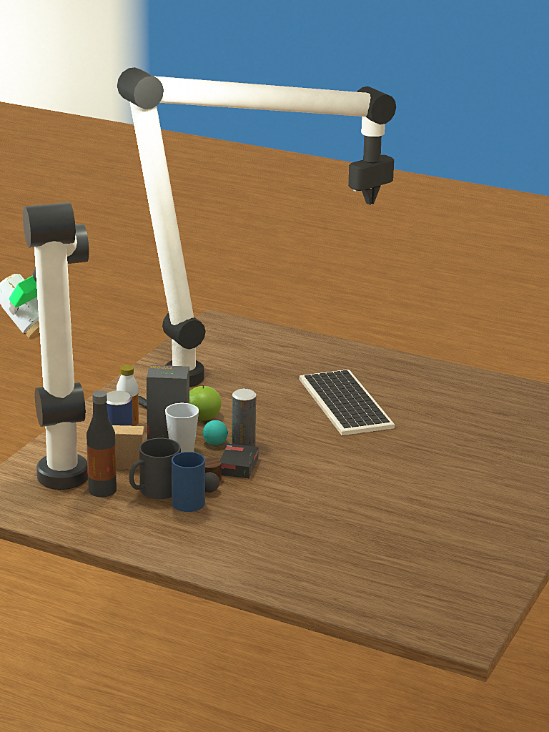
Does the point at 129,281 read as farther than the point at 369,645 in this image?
Yes

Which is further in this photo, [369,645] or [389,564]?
[389,564]

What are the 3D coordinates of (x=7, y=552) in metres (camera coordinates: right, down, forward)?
(-0.799, 0.557, 4.911)

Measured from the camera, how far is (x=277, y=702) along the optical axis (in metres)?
4.283

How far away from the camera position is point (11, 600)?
184.38 inches

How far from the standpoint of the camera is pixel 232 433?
3677 mm

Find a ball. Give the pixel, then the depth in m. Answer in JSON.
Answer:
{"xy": [211, 482], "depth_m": 3.488}

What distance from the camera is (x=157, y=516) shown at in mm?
3418

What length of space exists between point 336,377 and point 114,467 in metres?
0.733

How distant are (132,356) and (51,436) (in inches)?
105.71

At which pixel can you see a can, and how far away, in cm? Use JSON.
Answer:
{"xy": [244, 417], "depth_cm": 364.1}

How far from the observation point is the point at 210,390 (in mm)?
3783

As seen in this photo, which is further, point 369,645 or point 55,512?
point 55,512

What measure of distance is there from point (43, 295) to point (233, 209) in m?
4.296

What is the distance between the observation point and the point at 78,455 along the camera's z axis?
357.5 cm

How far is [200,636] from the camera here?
14.900 feet

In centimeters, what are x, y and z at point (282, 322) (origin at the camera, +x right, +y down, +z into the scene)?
(3.2, -17.0, 646.5)

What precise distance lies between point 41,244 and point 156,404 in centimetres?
53.0

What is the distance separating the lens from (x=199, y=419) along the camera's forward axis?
12.437ft
